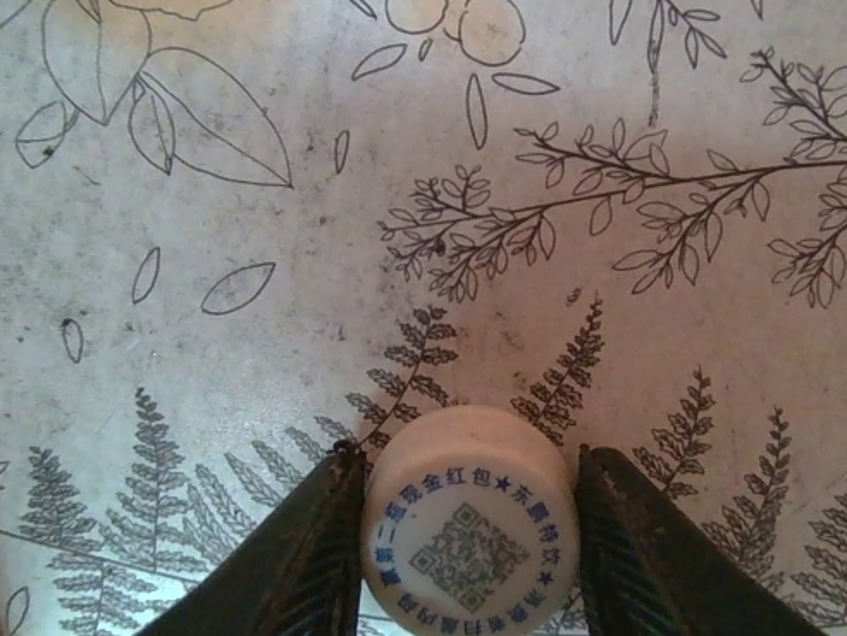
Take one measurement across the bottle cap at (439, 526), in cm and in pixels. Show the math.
Real size: about 2.8 cm
Opposite edges: (362, 526), (577, 526)
Apparent size = 577 - 362 = 215 px
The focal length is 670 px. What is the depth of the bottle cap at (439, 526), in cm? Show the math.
Distance from the camera = focal length * real size / apparent size = 670 * 2.8 / 215 = 8.7 cm
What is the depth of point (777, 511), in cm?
9.6
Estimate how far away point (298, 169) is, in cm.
9.2
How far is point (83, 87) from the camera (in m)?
0.091
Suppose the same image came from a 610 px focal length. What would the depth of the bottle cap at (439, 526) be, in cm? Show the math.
Distance from the camera = focal length * real size / apparent size = 610 * 2.8 / 215 = 7.9 cm
